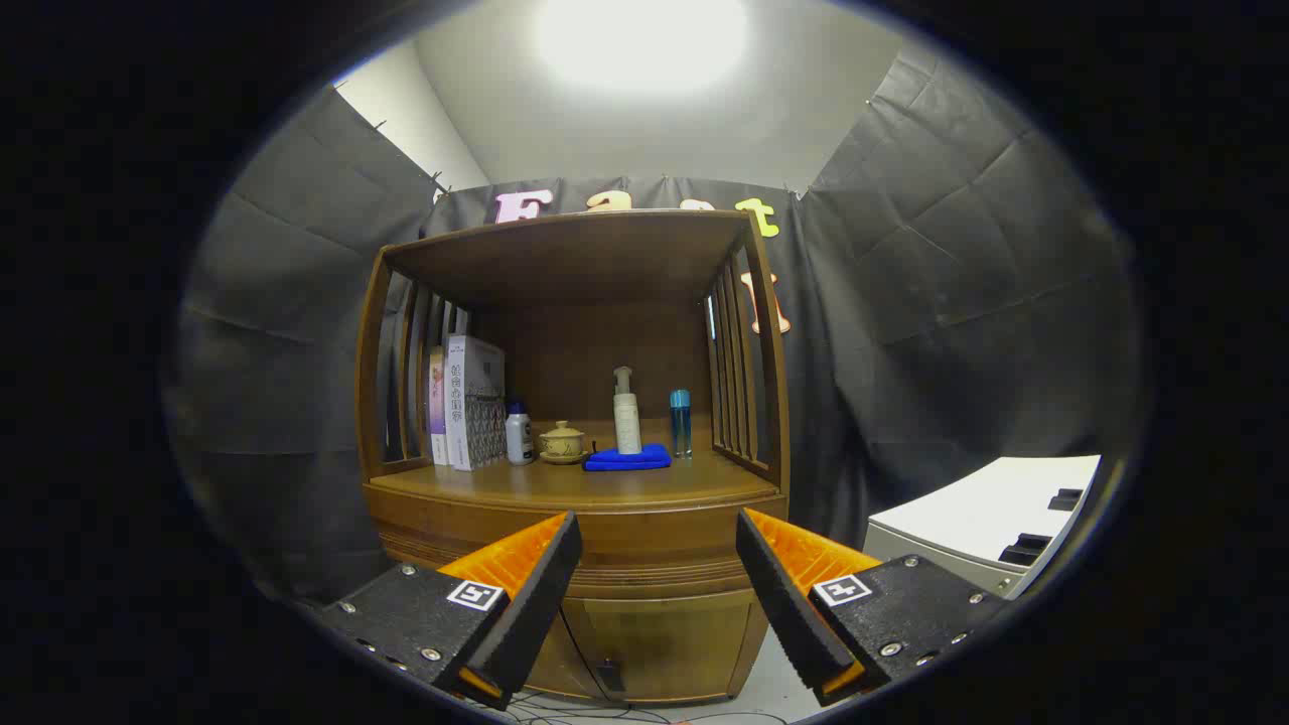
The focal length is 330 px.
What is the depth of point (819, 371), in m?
1.094
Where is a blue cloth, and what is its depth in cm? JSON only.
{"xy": [606, 459], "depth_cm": 50.6}
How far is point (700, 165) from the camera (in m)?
1.965
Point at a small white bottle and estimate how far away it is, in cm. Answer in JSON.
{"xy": [624, 399], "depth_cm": 59.9}
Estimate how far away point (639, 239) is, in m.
0.433
